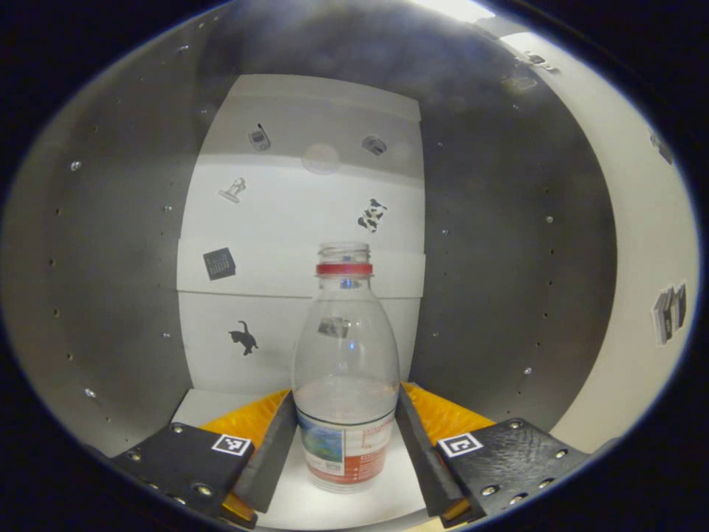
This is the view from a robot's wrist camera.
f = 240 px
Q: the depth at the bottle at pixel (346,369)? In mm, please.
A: 99 mm.
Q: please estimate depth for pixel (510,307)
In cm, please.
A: Around 20.3 cm.
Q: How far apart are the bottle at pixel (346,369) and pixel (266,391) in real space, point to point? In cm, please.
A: They're about 28.5 cm apart.
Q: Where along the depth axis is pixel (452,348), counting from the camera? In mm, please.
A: Somewhere near 281 mm.
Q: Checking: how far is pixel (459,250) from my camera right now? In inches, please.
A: It's roughly 11.4 in from the lens.
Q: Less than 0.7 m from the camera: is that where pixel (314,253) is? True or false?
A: True.
